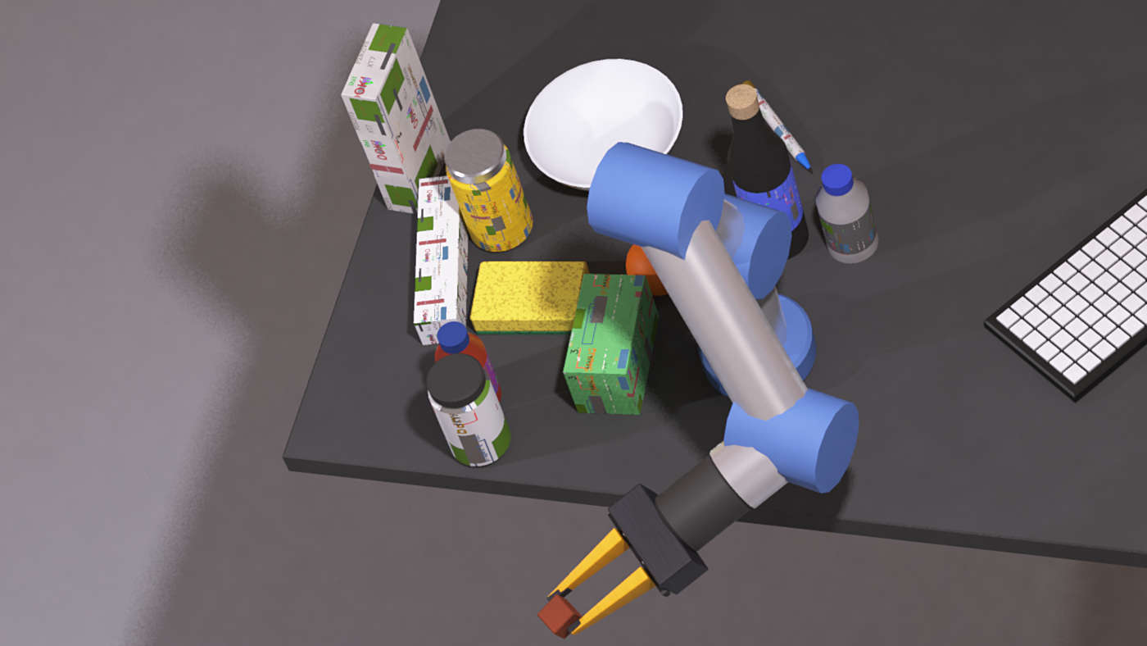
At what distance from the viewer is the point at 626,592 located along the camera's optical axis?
3428mm

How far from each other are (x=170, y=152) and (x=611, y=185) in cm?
202.6

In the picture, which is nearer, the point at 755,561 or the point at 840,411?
the point at 840,411

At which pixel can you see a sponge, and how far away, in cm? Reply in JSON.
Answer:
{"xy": [527, 297], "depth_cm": 376.3}

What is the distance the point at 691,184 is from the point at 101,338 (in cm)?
194.4

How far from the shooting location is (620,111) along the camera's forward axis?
3.906 m

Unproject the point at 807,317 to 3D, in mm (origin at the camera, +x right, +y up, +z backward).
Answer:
(231, 5, -3673)

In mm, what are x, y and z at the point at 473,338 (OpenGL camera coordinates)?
(-98, -16, -3670)

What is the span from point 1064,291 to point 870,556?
1068 millimetres

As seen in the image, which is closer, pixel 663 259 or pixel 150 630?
pixel 663 259

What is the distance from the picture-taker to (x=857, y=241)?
3711 mm

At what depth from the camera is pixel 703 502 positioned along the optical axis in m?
3.403

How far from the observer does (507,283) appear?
12.395 ft

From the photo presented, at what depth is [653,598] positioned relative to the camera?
15.379 feet

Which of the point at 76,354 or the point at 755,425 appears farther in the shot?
the point at 76,354

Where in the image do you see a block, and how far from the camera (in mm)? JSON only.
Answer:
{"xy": [559, 616], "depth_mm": 3446}

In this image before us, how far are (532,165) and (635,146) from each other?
1.721 feet

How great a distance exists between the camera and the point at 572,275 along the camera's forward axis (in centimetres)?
376.7

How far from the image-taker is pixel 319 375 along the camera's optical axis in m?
3.796
